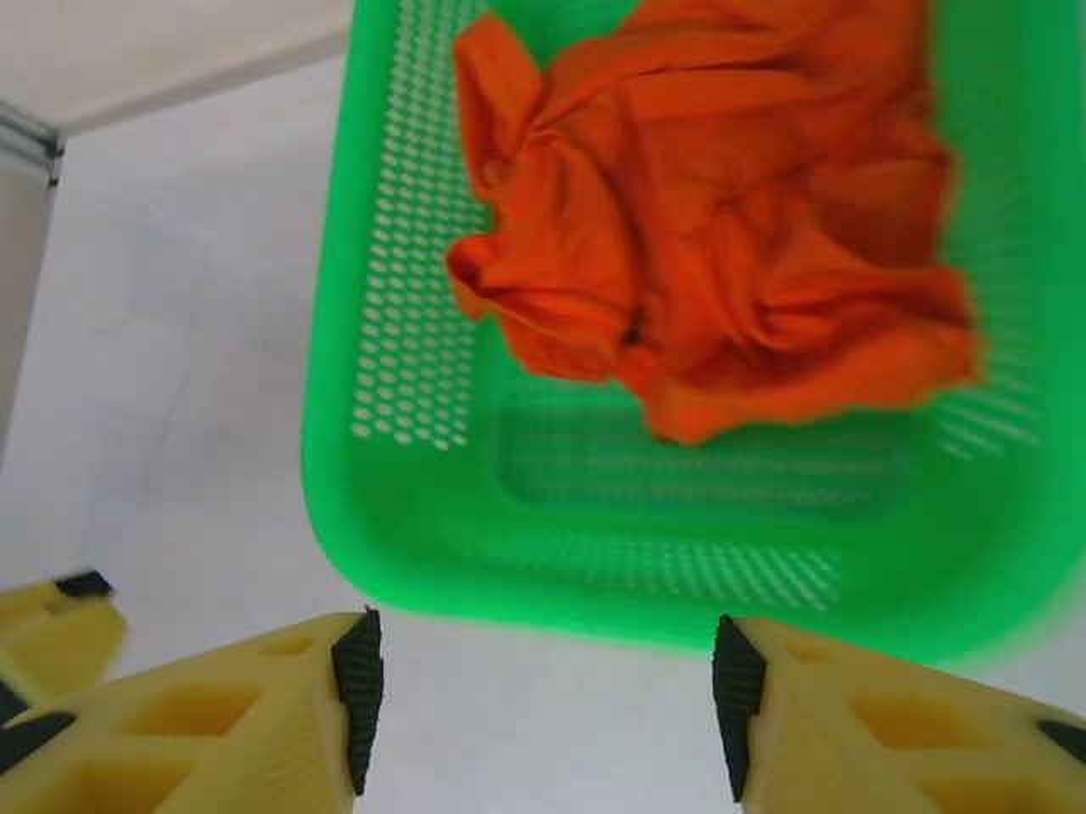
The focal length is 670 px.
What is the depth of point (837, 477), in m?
0.272
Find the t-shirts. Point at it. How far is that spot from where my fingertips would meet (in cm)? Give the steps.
Where the fingertips would meet: at (549, 645), depth ≈ 9.4 cm
T-shirts: at (730, 221), depth ≈ 27.2 cm
Ahead = object depth - fingertip depth = 27.2 - 9.4 = 17.8 cm
Right of the fingertips ≈ 7.7 cm
Down from the fingertips ≈ -11.0 cm
Total distance = √(ahead² + right² + down²) = √(17.8² + 7.7² + (-11.0)²) = 22.3 cm
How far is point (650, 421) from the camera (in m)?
0.286
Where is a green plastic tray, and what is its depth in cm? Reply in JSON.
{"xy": [399, 356], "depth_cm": 29.7}
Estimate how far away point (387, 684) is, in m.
0.344
